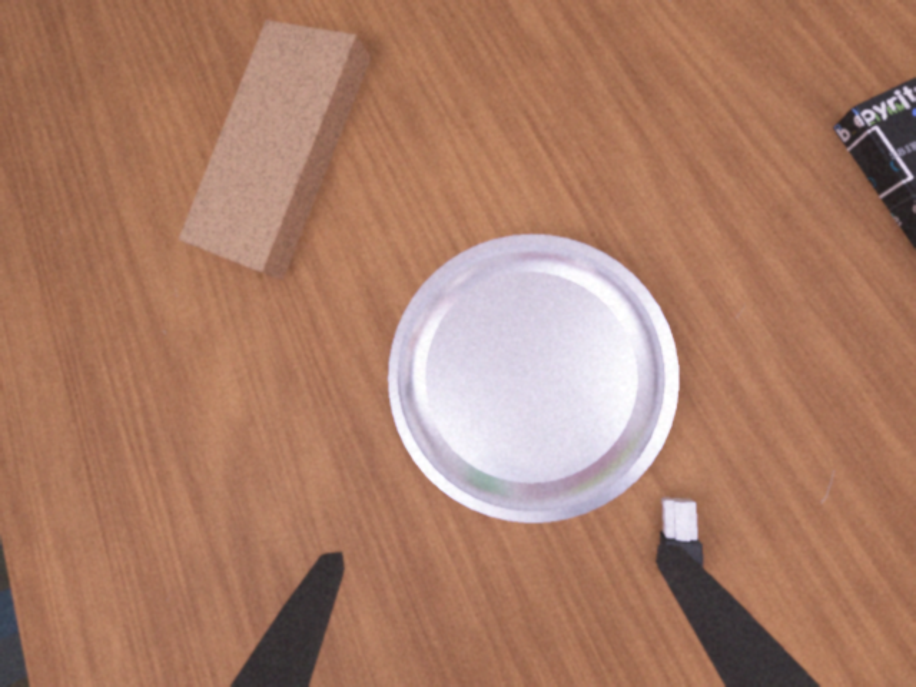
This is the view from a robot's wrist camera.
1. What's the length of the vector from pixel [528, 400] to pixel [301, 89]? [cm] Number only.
22
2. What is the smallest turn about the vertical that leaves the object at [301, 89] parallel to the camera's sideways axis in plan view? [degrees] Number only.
68
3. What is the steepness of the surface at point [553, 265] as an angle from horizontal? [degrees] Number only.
28
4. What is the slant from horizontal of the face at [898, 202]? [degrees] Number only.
90
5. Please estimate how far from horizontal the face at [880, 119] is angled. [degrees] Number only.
0
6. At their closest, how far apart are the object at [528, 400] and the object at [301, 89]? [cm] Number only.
9
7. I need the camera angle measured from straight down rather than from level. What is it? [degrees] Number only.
17
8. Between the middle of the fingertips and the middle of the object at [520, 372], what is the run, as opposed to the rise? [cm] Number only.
6
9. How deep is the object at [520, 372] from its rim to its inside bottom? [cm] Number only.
1
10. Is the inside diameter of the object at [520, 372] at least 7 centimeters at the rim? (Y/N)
Y
